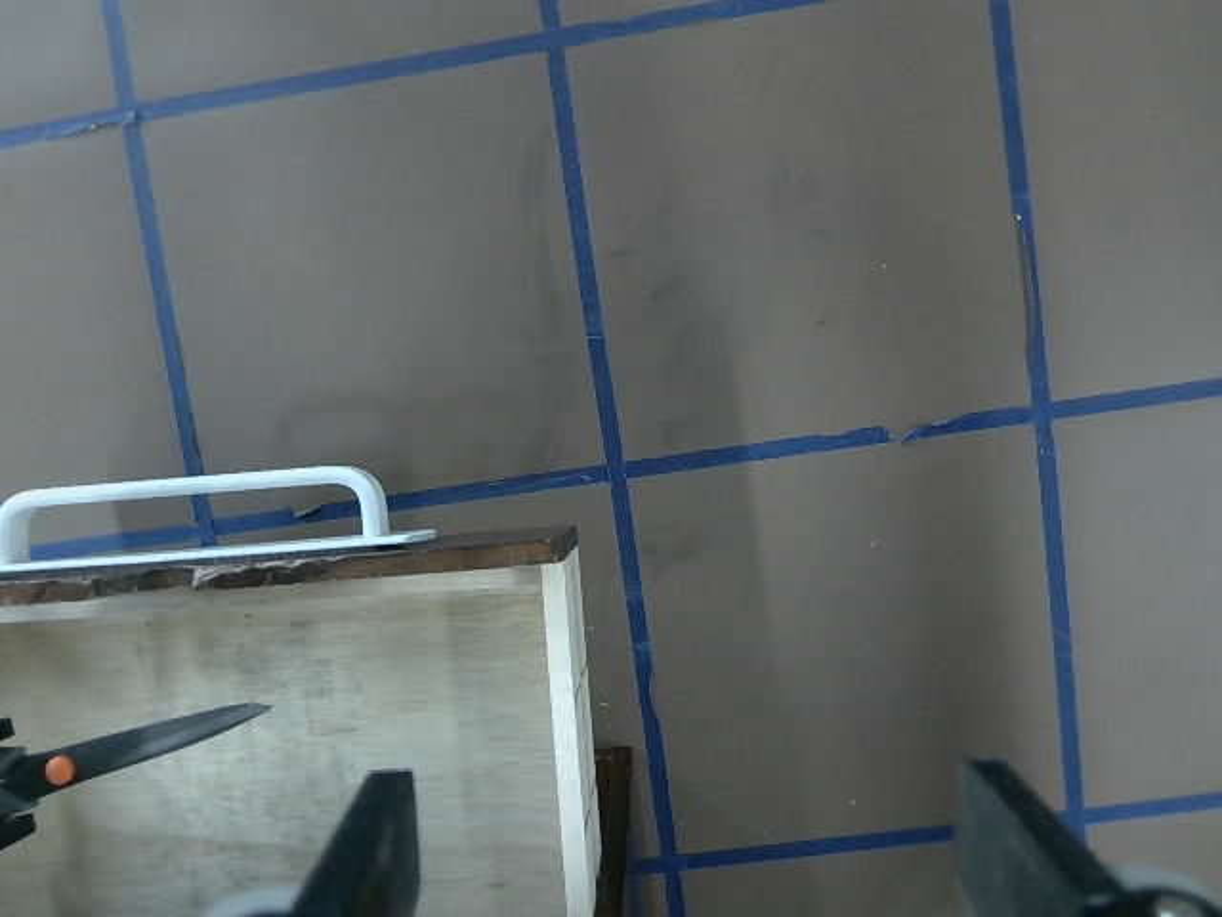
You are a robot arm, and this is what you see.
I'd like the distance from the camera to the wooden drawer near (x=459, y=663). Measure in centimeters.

38.7 cm

